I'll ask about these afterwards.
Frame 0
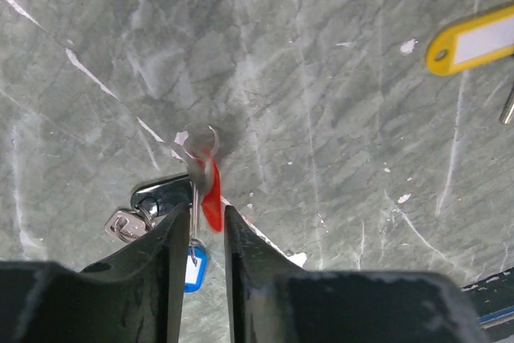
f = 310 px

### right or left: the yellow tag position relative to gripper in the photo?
right

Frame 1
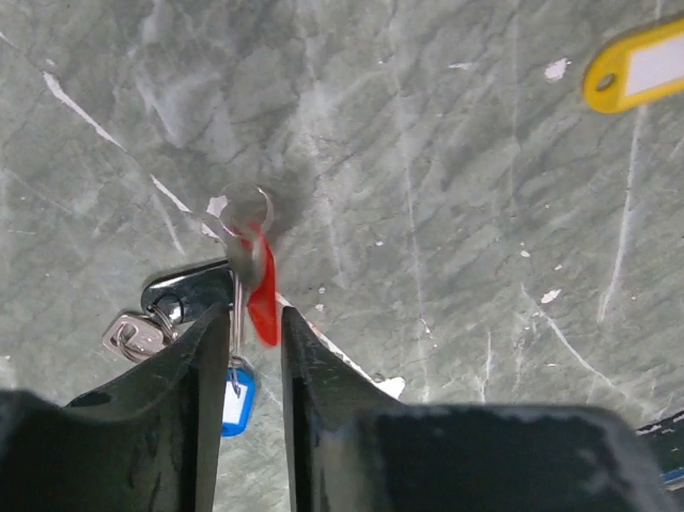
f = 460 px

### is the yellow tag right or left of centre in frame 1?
right

